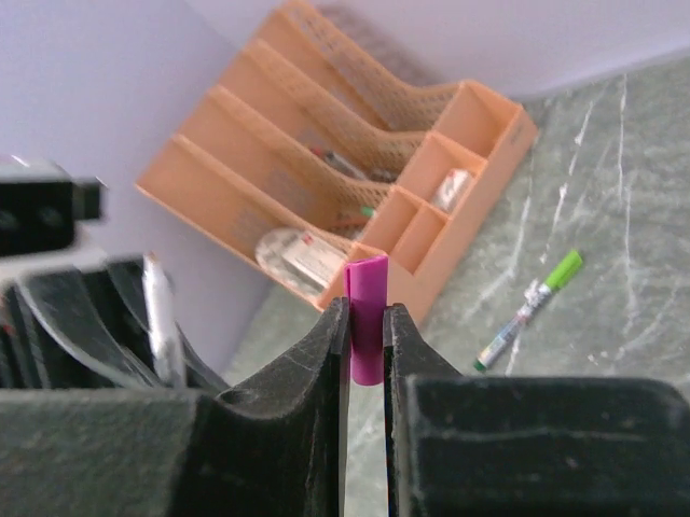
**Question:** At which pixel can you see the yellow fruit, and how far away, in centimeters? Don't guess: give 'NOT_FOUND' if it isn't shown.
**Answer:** NOT_FOUND

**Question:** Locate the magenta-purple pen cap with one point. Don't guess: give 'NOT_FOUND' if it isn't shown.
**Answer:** (366, 283)

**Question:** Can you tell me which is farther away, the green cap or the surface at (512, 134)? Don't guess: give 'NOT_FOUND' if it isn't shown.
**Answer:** surface at (512, 134)

